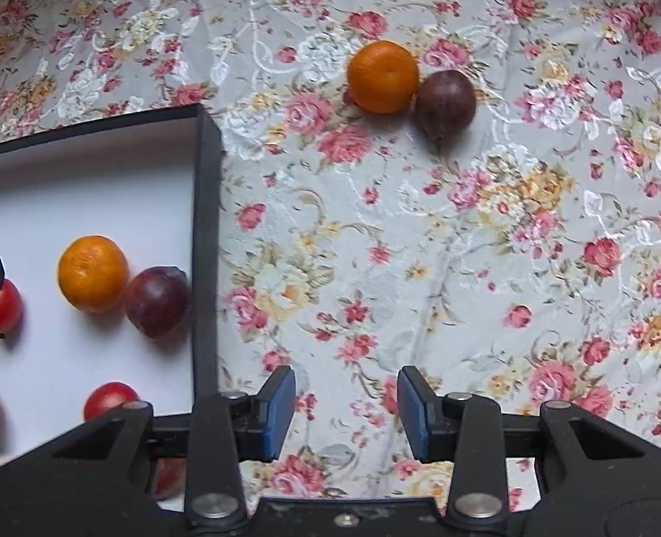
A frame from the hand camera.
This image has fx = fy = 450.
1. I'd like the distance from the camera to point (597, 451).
Its depth is about 7.1 centimeters.
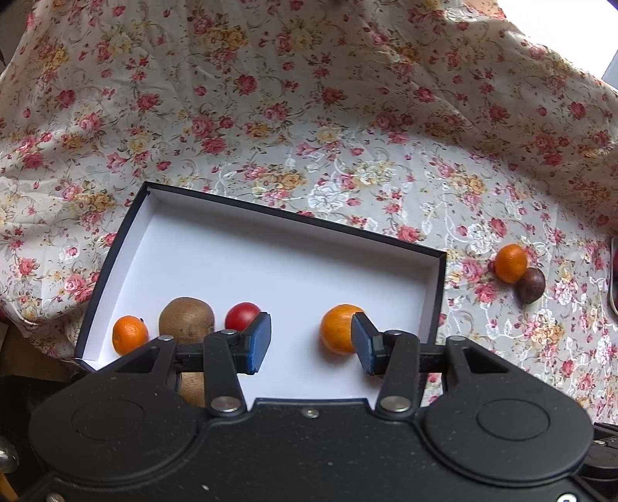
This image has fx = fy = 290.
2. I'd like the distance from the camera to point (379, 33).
Its depth is about 25.4 centimeters.
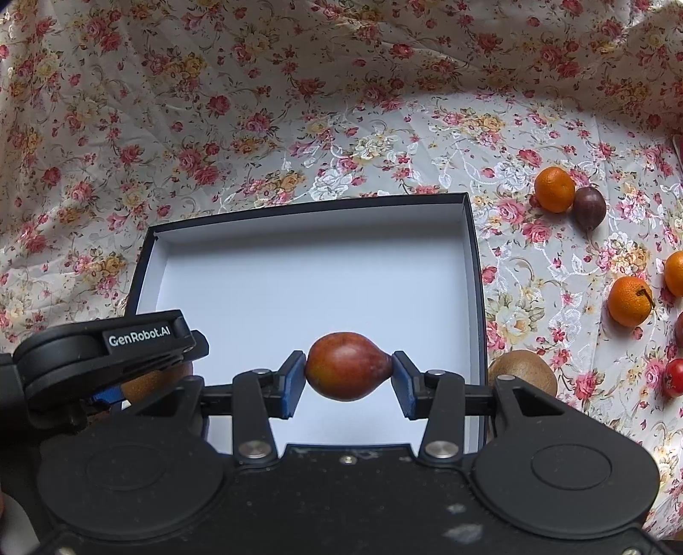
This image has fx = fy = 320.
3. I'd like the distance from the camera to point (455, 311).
Its depth is about 22.9 centimeters.
